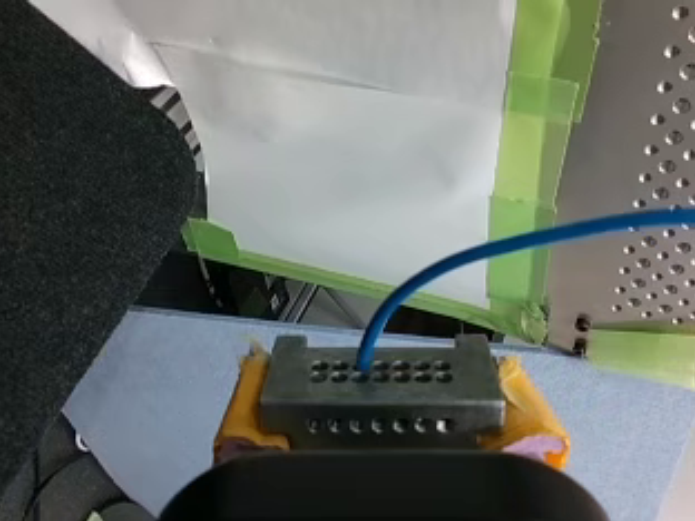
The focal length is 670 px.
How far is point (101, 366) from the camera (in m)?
0.693
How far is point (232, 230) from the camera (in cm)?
60.5
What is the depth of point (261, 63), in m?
0.461
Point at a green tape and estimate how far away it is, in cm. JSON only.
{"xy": [649, 355], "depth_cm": 48.1}
